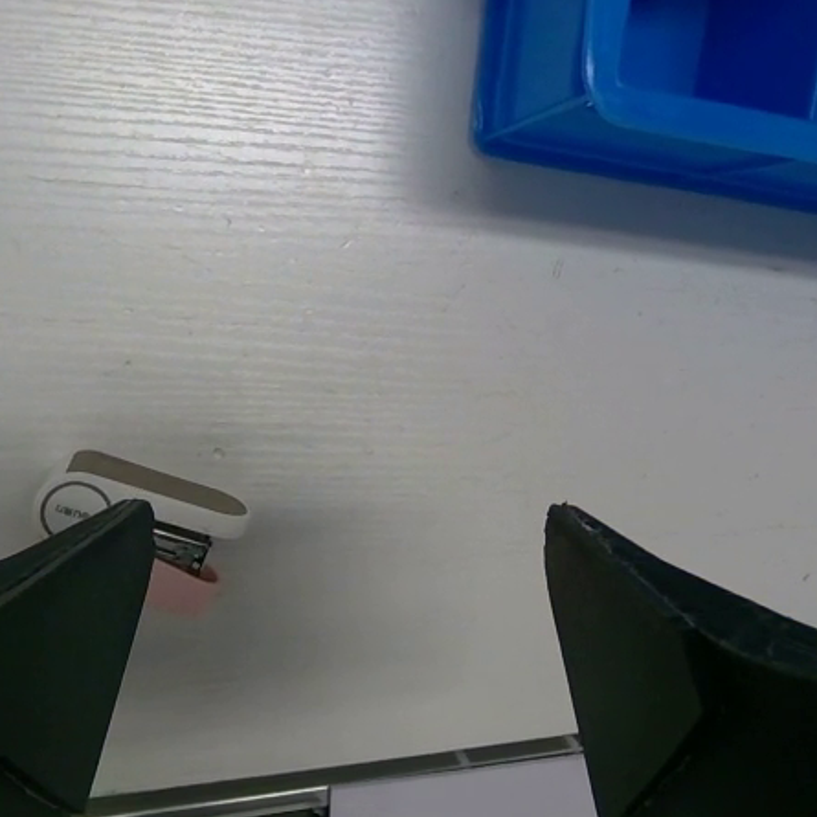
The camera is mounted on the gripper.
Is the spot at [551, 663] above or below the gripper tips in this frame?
Below

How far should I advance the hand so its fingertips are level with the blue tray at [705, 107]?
~101 mm

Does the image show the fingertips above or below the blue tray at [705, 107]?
Below

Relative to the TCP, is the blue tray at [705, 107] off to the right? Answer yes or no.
Yes

